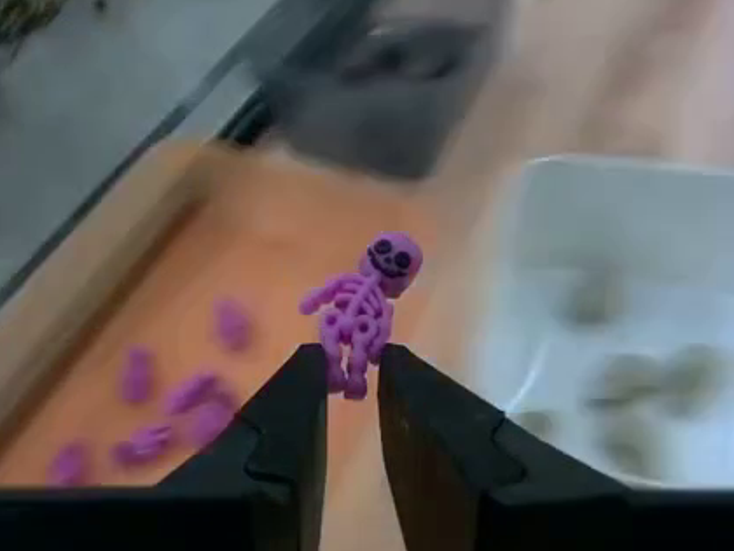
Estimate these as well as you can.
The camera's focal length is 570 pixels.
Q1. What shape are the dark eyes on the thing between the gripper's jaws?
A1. Round

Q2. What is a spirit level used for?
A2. Checking whether a surface is level

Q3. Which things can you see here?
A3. A small purple skeleton, black gripper jaws, an orange tray with purple pieces, a white container with pale blurry items, and a dark grey object.

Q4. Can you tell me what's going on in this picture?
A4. A black gripper is holding up a little purple toy skeleton, with blurry containers of small items on the surface behind it.

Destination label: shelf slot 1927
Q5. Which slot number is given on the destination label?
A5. Slot 1927

Q6. Distance of the purple skeleton at (x=362, y=306) from the lens? Reply in plain English.
A6. From the viewpoint of this photo, the purple skeleton at (x=362, y=306) is 10.8 cm away.

